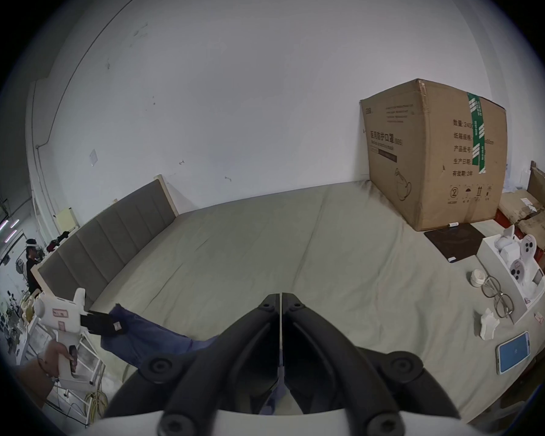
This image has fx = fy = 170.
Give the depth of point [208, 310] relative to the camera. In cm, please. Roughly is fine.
42 cm
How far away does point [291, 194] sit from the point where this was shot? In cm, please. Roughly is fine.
104 cm
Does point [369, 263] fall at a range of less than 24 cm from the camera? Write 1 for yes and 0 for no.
0
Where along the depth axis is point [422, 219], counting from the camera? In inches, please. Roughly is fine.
17 in
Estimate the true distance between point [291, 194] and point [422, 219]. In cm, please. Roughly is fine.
73 cm
